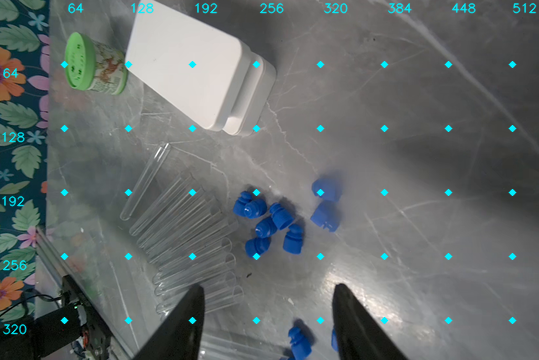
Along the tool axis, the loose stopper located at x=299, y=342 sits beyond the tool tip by 0.04 m.
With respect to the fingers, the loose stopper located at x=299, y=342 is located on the right.
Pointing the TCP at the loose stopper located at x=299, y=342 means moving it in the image down.
